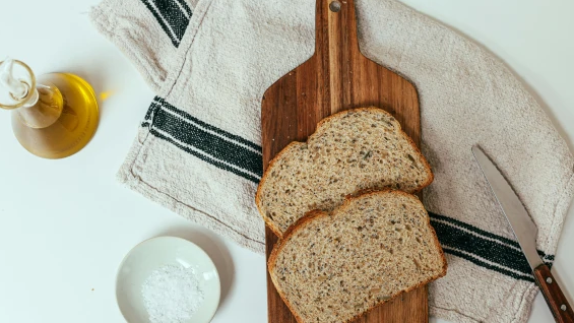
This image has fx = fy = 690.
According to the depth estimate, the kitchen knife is 22 in from the camera.
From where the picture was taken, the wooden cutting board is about 22 in away.
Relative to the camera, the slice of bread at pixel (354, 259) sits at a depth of 21 in.
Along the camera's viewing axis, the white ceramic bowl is 22 in out.
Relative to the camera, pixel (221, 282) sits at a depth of 23 in.
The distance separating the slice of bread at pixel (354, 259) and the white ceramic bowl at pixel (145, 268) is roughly 7 in.
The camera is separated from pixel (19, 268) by 23 in.
